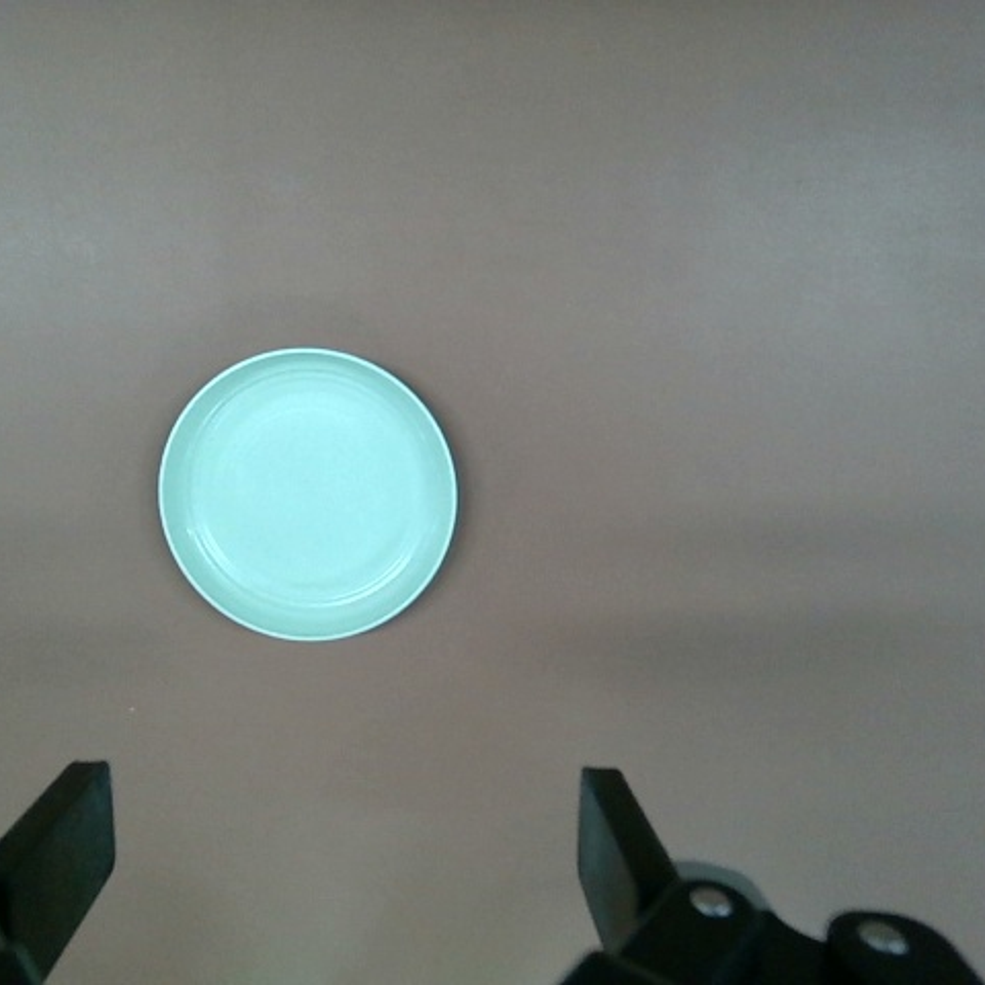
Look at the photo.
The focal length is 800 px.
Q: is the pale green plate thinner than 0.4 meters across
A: yes
